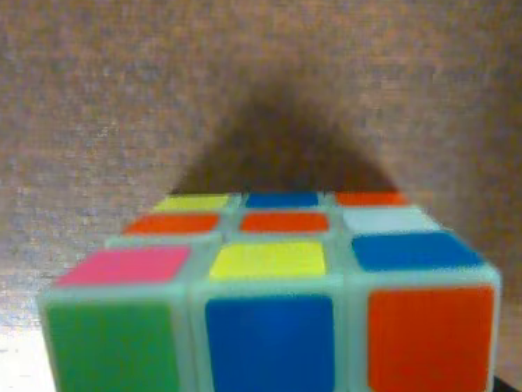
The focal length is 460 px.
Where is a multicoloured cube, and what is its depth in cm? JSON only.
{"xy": [272, 325], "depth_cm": 5.4}
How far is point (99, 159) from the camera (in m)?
0.106
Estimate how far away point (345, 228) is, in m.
0.075
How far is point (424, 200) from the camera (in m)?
0.108
